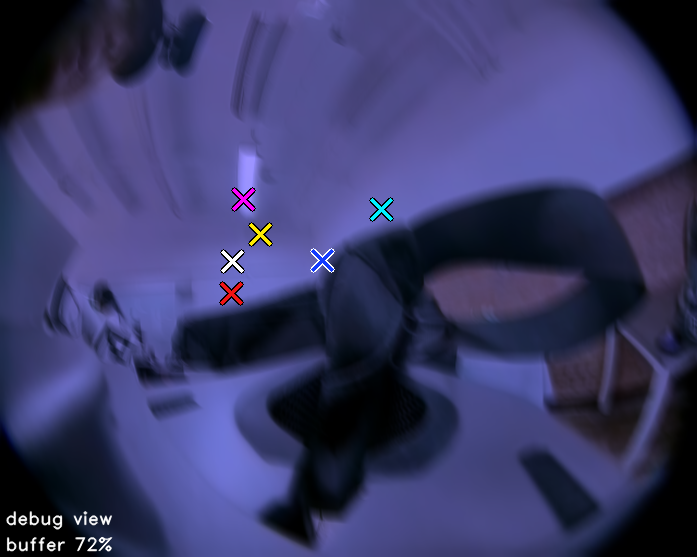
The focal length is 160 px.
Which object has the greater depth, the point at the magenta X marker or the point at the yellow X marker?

That's the point at the yellow X marker.

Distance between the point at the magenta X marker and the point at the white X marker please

Around 4.1 feet, point to point.

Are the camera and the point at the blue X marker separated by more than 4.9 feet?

yes

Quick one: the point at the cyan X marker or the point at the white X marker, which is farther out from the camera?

the point at the white X marker

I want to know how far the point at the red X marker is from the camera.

The camera is 8.0 feet from the point at the red X marker.

